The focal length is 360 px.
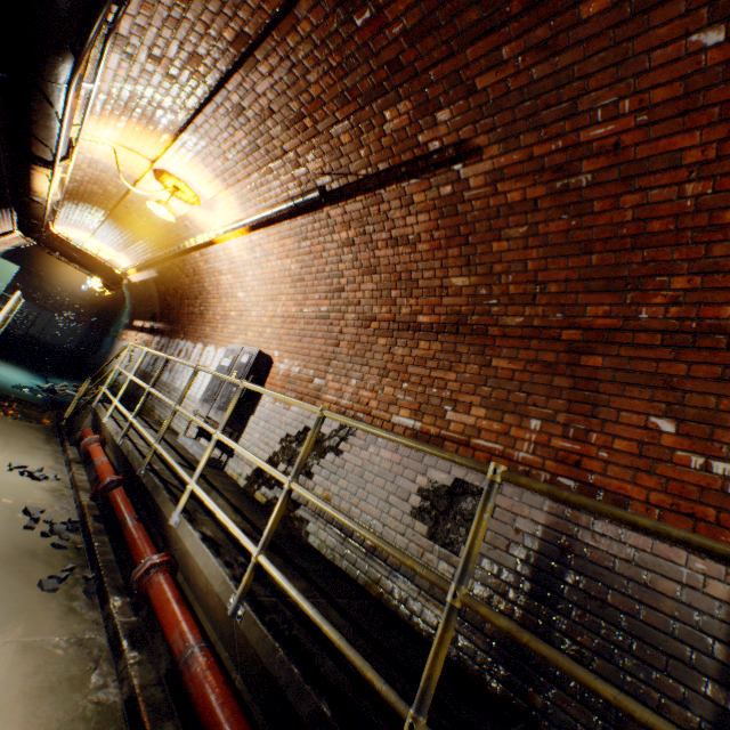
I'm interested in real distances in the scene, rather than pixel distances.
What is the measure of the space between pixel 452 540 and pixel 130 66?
5.39 m

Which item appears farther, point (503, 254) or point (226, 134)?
point (226, 134)

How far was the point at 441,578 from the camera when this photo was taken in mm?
1498

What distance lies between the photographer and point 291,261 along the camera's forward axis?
5.61m

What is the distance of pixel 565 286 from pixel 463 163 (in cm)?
134

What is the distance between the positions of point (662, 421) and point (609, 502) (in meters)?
0.62

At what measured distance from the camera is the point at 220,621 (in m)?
2.41

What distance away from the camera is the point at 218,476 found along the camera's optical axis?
5.07 metres

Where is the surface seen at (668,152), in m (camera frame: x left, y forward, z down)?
(-1.85, 2.22, -1.30)

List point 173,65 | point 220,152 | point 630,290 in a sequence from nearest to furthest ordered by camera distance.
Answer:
point 630,290 → point 173,65 → point 220,152

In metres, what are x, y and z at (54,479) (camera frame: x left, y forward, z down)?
(4.45, 5.23, 1.64)

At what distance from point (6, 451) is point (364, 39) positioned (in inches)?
280

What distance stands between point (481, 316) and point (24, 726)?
4.07 meters

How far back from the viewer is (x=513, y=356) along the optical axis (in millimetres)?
3150

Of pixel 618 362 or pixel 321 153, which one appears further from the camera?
pixel 321 153

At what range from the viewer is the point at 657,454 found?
91.0 inches

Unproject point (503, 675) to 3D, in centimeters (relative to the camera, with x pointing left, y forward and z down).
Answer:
(-90, 237, 201)

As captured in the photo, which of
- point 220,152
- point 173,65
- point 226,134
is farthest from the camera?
point 220,152

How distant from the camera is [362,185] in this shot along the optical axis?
3.95m

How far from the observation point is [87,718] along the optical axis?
2.18 metres

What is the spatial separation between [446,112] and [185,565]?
4219mm

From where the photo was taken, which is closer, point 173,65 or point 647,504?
point 647,504

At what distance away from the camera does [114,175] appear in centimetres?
651
